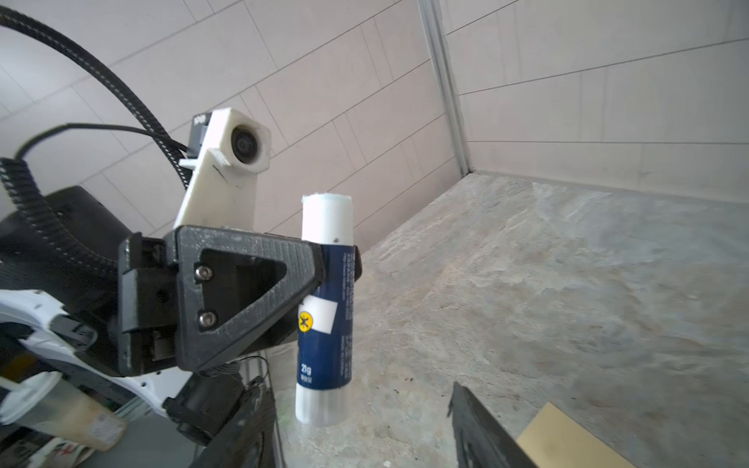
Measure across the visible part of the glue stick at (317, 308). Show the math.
True size ≈ 2.3 cm
Edge pixels: (298, 308), (352, 310)
Size in the image = √((352 - 298)² + (310 - 308)²) = 54 px
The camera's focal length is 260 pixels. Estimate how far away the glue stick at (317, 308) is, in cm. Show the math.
Distance = focal length × true size / size in the image = 260 × 2.3 / 54 = 11.1 cm
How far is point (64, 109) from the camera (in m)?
0.464
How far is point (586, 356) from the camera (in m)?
0.317
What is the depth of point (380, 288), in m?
0.572
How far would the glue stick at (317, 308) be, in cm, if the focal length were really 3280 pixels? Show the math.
Distance = focal length × true size / size in the image = 3280 × 2.3 / 54 = 139.7 cm
